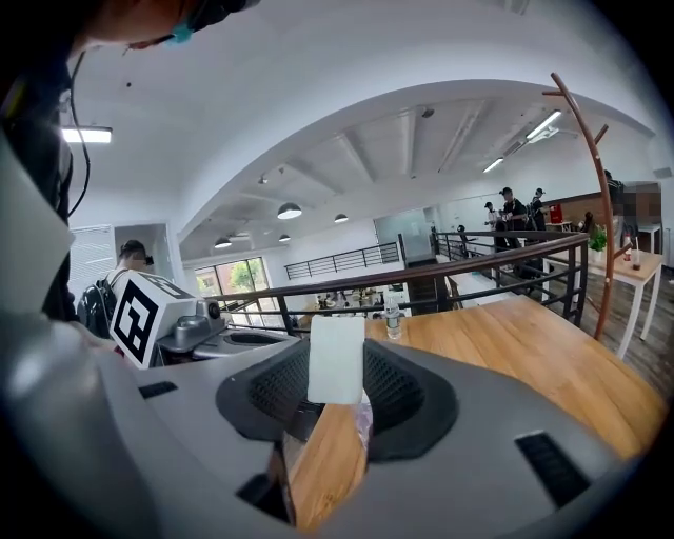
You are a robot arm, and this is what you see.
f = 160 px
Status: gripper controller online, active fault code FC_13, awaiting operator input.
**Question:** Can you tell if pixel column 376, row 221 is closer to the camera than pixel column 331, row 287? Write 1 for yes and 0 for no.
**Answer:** 0

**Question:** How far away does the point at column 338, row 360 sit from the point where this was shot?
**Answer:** 0.3 feet

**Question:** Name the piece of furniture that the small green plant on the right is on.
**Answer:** A table with white legs

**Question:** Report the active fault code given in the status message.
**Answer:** The active fault code is FC_13.

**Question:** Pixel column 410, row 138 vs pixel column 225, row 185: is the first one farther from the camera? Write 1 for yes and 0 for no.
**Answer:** 1

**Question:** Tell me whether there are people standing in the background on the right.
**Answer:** Yes, there are

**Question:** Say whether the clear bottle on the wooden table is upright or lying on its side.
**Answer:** Upright

